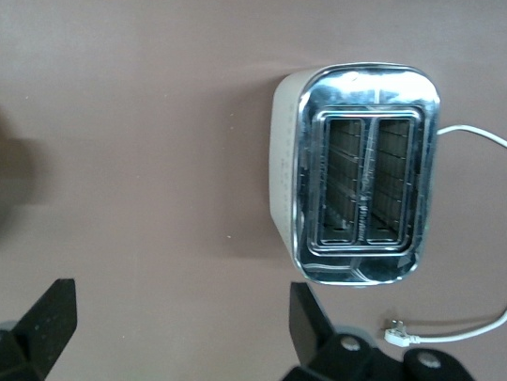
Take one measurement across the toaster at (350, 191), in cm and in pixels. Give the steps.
True span ≈ 24.4 cm
Edge pixels: (345, 283), (357, 64)
Apparent span = √((357 - 345)² + (283 - 64)²) = 219 px
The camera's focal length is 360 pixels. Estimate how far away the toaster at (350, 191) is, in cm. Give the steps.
Depth = focal length × true span / apparent span = 360 × 24.4 / 219 = 40.1 cm
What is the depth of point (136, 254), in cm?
60.0
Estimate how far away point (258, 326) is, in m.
0.62
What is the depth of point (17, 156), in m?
0.57
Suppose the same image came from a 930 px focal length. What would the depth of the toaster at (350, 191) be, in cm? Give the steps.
Depth = focal length × true span / apparent span = 930 × 24.4 / 219 = 103.6 cm
